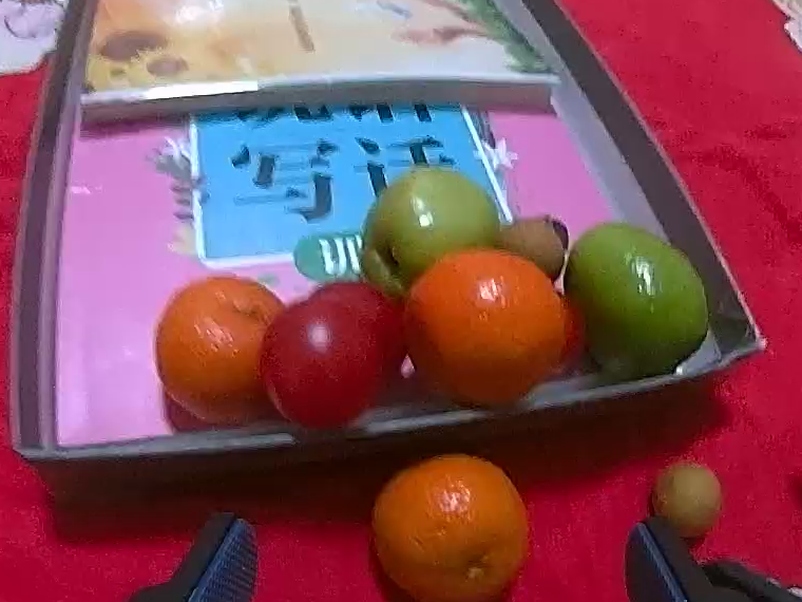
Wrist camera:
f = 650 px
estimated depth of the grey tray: 25.7 cm.
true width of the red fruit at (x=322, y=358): 2.9 cm.
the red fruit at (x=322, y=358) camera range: 14.2 cm.
